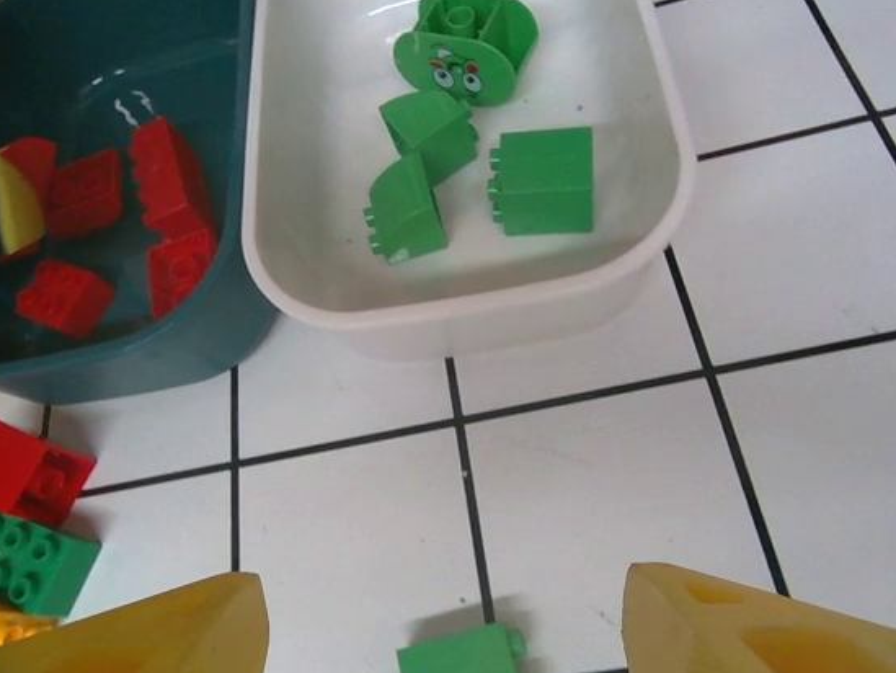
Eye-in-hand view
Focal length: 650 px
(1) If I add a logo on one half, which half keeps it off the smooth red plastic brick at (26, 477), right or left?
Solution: right
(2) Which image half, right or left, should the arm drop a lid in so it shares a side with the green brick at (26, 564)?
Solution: left
